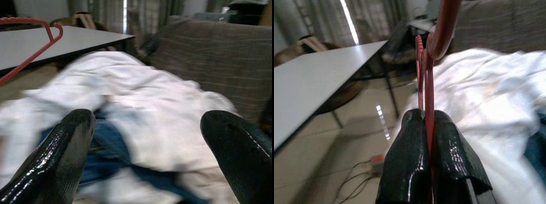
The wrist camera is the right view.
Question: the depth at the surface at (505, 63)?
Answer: The distance between the lens and the surface at (505, 63) is 32 centimetres.

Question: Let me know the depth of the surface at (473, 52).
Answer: The distance from the camera to the surface at (473, 52) is 35 centimetres.

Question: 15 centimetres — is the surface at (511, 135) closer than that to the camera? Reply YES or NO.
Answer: NO.

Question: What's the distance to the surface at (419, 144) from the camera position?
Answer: Measured from the camera, the surface at (419, 144) is 6 centimetres away.

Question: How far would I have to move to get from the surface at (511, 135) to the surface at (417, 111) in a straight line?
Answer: The straight-line distance between the surface at (511, 135) and the surface at (417, 111) is 16 centimetres.

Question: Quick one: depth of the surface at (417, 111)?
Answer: The surface at (417, 111) lies at roughly 8 centimetres from the camera.

